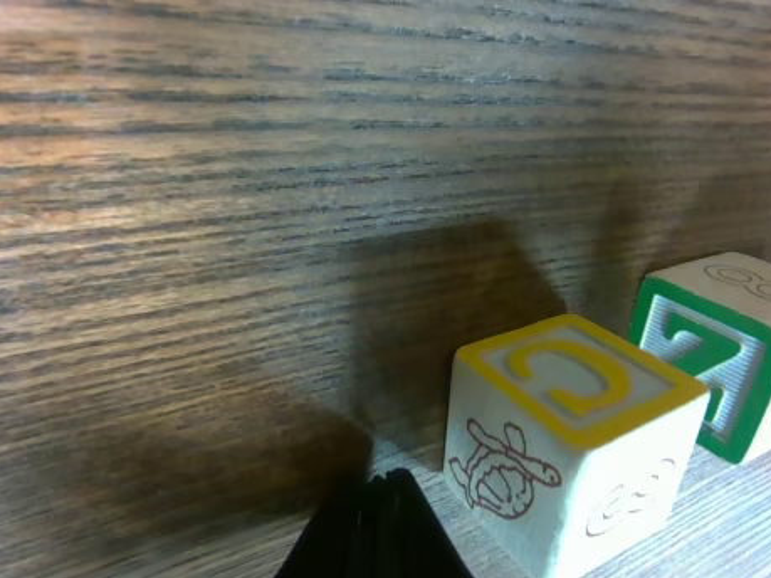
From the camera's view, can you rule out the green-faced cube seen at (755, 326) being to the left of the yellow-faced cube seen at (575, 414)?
yes

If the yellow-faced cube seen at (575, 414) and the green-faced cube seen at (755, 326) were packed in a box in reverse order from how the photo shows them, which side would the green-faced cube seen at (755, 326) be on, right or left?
left

